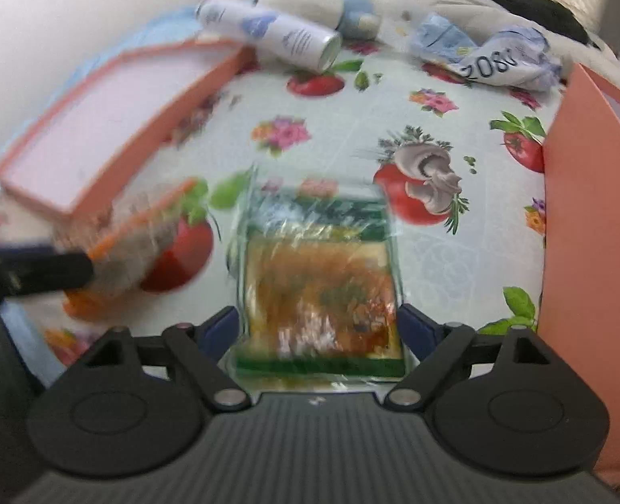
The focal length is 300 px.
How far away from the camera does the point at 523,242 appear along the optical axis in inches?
7.48

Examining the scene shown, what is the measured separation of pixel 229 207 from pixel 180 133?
0.438 feet

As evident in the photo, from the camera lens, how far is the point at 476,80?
30.9cm

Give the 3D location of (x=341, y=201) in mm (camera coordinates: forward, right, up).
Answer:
(164, 18, 28)

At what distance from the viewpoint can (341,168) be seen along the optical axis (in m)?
0.23

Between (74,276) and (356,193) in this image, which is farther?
(356,193)

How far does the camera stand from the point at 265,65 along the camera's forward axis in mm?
352

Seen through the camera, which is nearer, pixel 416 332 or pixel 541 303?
pixel 416 332

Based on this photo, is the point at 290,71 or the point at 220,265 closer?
the point at 220,265

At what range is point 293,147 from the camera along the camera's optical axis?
25.1 centimetres

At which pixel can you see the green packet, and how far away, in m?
(320, 288), 0.146 m

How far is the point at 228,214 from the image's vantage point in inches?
8.41

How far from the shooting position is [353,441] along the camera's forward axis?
0.04m

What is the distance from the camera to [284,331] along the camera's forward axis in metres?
0.14

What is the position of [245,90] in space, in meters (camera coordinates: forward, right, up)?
(0.316, -0.079, 0.194)

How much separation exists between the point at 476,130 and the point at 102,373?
0.35 m

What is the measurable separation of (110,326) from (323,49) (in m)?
0.34

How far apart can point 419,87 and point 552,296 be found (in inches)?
11.16
